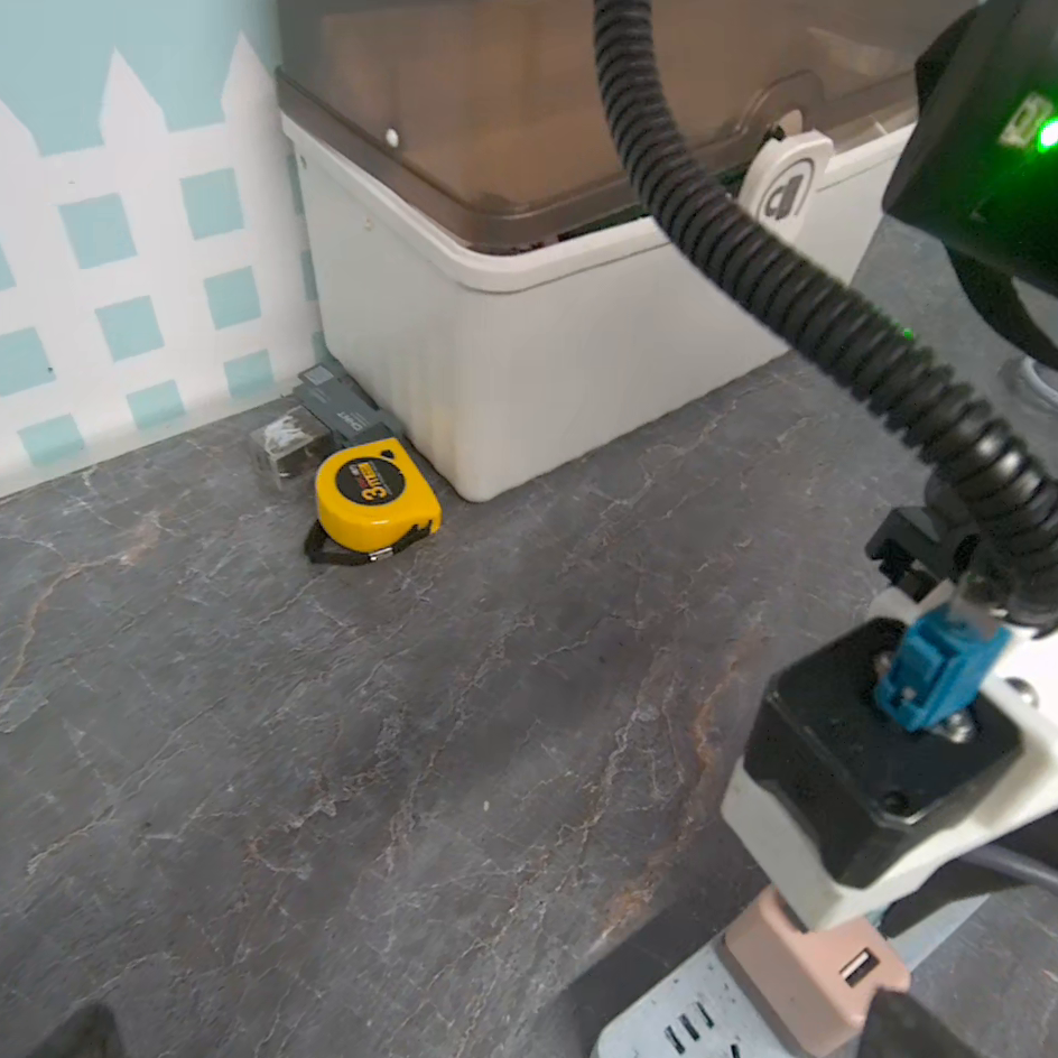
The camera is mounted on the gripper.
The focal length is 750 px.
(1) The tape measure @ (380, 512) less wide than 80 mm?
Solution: yes
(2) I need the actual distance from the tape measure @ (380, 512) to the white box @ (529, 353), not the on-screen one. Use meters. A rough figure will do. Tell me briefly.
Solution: The distance separating the tape measure @ (380, 512) and the white box @ (529, 353) is roughly 0.10 m.
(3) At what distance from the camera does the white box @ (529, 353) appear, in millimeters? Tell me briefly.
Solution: From the lens, the white box @ (529, 353) is about 335 mm away.
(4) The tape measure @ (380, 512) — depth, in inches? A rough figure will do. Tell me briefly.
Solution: From the viewpoint of this photo, the tape measure @ (380, 512) is 14 in away.
